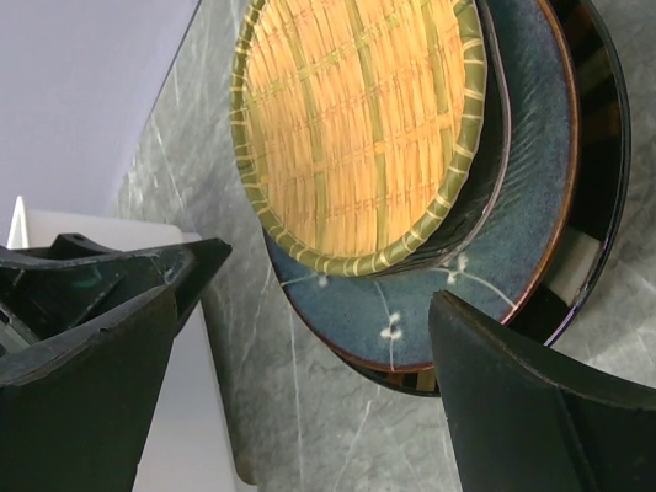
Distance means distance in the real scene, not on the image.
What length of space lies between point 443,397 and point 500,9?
14.5cm

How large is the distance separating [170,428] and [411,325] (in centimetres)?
25.8

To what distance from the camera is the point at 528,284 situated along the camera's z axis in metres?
0.181

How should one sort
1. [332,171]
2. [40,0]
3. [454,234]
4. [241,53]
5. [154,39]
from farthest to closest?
[154,39] → [40,0] → [241,53] → [332,171] → [454,234]

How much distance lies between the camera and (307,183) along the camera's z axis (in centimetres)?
28.2

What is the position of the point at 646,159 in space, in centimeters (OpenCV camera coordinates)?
(12.7, -3.5, 19.4)

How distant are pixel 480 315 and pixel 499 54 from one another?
11.0 centimetres

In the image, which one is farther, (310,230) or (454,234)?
(310,230)

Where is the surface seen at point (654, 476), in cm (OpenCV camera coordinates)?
(3.6, 2.6, 5.5)

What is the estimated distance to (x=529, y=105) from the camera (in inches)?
6.98

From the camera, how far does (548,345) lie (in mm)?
187

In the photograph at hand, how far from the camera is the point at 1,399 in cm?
6.9

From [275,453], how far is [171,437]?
0.286 feet

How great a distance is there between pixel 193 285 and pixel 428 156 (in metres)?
0.159

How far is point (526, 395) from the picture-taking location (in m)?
0.080

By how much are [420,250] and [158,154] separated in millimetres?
486

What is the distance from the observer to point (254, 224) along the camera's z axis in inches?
16.93

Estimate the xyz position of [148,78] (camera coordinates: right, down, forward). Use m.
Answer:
(-0.234, -0.219, 0.618)

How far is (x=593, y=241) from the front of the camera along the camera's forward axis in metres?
0.173

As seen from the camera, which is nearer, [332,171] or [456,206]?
[456,206]

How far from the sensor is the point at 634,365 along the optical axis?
19.8 centimetres

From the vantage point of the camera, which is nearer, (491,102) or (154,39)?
(491,102)

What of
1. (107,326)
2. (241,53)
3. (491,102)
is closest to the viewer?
(107,326)
